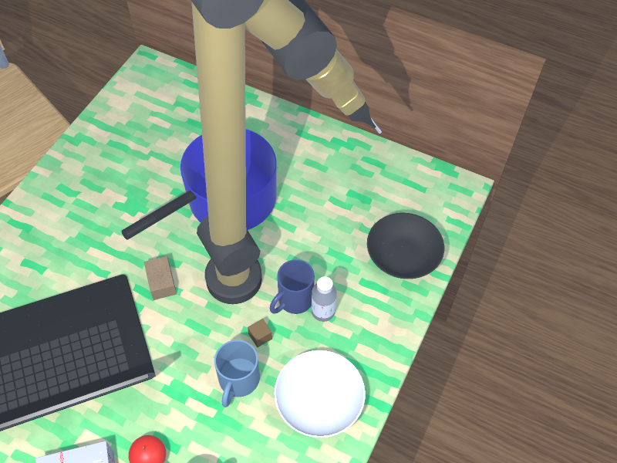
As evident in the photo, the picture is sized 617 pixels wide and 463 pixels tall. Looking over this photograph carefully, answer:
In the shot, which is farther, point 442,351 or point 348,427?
point 442,351

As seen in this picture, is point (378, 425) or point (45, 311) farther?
point (45, 311)

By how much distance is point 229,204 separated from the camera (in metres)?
1.261

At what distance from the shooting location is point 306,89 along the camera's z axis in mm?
1741

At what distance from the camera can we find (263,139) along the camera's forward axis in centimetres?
159.4

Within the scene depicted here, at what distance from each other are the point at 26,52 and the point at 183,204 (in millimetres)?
1734

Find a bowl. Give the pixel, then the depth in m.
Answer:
[319, 393], 1.409 m

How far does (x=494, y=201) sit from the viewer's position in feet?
8.312

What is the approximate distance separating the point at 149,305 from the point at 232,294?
17.4 cm

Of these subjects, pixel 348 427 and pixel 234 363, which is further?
pixel 234 363

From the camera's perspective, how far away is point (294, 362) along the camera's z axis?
4.643 ft

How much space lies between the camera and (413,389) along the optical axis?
2.176 meters

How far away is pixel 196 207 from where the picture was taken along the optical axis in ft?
5.152

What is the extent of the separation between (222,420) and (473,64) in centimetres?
82.9

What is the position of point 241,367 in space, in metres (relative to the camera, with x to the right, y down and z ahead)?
(-0.128, 0.261, 1.436)

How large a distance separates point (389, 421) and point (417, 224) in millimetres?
771

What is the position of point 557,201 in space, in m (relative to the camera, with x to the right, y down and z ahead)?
(0.844, -0.103, 2.538)

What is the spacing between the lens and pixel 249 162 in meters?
1.697
